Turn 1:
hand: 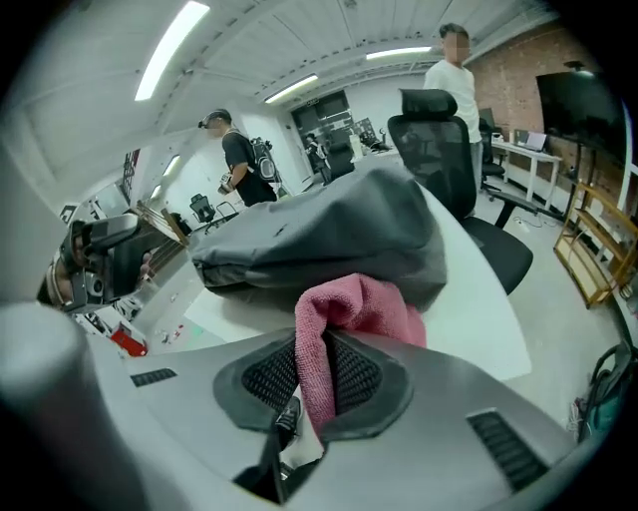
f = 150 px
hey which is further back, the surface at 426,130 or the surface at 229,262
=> The surface at 426,130
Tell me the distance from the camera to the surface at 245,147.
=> About 38.1 in
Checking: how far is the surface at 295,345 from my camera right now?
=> About 3.5 in
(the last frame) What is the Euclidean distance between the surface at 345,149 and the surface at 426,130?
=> About 90.5 in
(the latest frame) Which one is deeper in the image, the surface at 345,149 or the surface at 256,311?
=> The surface at 345,149
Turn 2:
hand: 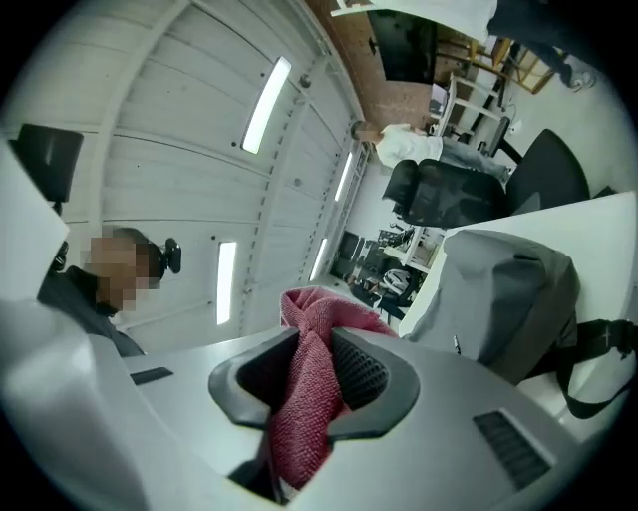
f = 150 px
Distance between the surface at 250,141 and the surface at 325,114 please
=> About 87.7 in
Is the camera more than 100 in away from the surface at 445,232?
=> No
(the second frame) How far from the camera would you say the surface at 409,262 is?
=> About 65.8 in
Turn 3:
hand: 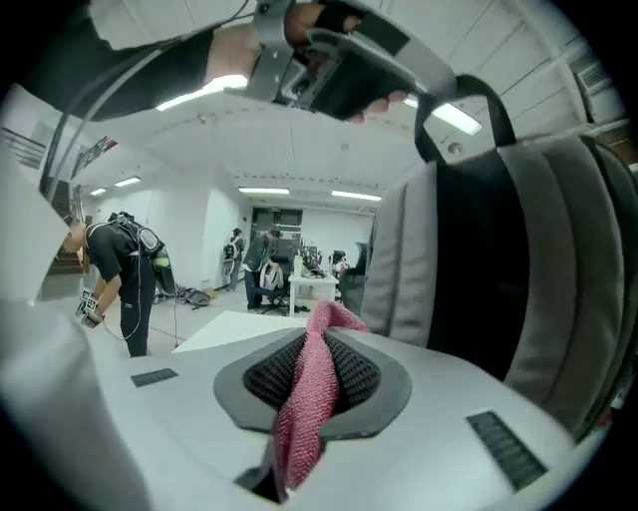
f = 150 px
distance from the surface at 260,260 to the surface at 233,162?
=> About 90.5 in
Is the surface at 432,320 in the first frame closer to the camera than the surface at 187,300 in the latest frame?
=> Yes
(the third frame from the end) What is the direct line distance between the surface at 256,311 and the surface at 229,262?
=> About 4.1 in
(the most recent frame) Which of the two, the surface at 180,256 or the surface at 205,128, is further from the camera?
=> The surface at 180,256
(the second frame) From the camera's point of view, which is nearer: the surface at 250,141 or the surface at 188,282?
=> The surface at 250,141
